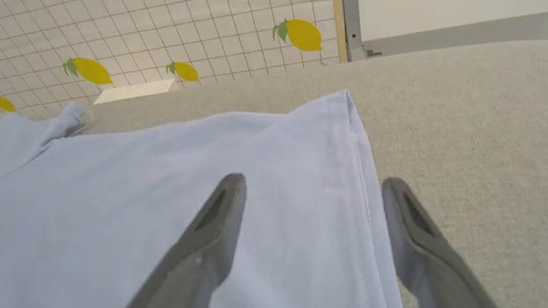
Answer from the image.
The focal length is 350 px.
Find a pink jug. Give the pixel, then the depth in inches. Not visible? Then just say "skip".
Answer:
skip
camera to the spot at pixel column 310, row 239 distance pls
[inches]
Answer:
9 inches.
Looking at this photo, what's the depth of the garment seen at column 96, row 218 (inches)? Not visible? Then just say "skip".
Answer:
11 inches.
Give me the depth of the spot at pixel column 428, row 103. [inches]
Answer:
12 inches.
